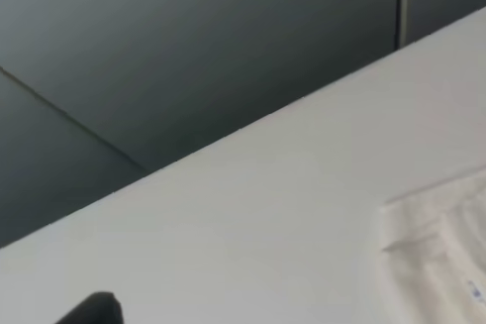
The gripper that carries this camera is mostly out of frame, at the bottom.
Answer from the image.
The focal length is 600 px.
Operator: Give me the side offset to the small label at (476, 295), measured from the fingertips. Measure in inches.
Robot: Should be 5.3 inches to the right.
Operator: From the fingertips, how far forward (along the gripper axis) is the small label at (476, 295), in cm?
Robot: 27.2 centimeters ahead.
